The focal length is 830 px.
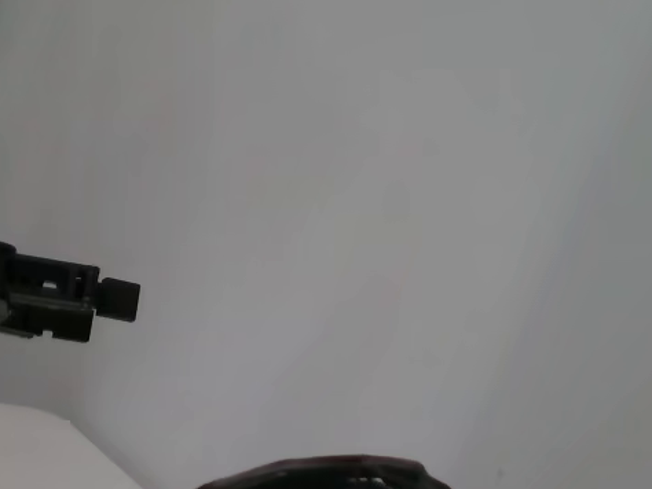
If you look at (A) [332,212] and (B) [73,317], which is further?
(A) [332,212]

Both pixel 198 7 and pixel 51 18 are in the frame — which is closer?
pixel 198 7

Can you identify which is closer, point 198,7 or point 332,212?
point 332,212

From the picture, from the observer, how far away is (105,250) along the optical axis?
79.6 cm

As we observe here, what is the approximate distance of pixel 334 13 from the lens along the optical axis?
2.148ft

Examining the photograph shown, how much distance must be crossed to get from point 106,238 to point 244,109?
20.0 cm

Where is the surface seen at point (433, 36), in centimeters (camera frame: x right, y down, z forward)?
(7.6, -14.7, 58.4)

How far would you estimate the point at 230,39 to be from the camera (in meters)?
0.735

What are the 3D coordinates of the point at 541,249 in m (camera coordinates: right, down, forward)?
(0.128, 0.003, 0.495)

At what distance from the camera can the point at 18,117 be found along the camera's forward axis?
3.178ft

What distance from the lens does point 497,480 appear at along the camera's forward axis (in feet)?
1.574

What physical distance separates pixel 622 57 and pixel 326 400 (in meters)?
0.293

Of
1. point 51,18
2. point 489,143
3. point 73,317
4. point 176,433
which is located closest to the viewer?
point 73,317

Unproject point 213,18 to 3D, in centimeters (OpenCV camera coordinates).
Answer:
(-10.2, -20.6, 75.6)

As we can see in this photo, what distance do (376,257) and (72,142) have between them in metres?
0.440

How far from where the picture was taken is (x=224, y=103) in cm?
72.2

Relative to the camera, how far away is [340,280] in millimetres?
594

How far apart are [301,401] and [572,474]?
206 millimetres

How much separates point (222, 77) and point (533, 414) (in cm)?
41.1

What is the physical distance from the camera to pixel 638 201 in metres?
0.461

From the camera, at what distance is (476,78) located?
55.2 cm

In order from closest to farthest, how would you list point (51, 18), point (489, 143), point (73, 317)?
1. point (73, 317)
2. point (489, 143)
3. point (51, 18)

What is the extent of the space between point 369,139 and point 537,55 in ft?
0.447
